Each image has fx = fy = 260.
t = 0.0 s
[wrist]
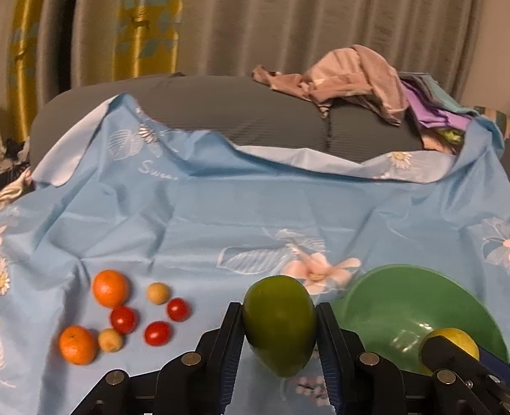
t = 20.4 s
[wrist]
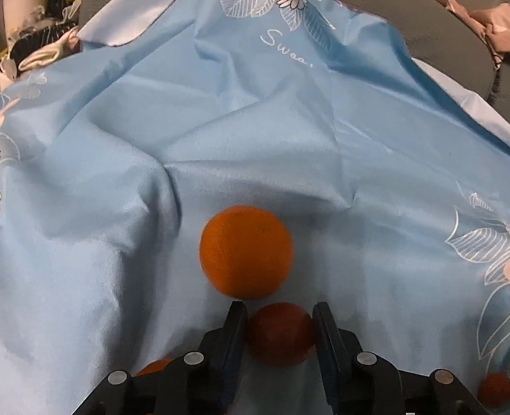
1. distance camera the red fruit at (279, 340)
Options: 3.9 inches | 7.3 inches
3.9 inches
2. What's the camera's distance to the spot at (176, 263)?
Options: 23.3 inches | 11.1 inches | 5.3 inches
5.3 inches
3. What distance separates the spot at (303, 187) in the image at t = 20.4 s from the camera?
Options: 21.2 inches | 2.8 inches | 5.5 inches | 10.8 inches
5.5 inches
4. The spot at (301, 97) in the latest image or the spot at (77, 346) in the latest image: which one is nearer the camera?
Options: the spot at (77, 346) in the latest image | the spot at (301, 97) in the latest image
the spot at (77, 346) in the latest image
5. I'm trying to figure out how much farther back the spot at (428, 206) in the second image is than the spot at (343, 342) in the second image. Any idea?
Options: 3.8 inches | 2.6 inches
2.6 inches
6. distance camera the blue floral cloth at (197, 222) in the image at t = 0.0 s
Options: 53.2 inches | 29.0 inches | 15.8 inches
15.8 inches
